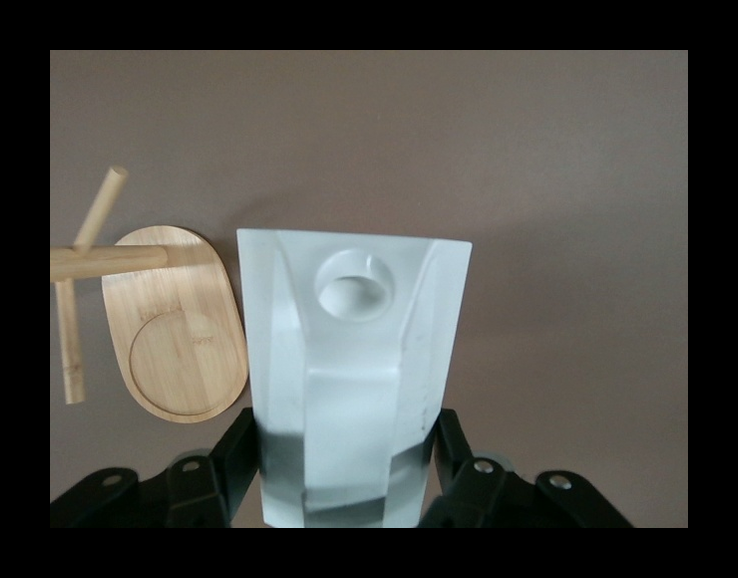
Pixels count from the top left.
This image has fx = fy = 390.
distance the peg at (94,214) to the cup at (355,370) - 246 millimetres.
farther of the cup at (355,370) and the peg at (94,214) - The peg.
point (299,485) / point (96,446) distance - 444 millimetres.
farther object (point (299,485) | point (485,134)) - Point (485,134).
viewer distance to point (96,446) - 440 millimetres.
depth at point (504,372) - 455 millimetres.
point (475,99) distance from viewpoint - 413 millimetres.
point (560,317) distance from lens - 450 millimetres.
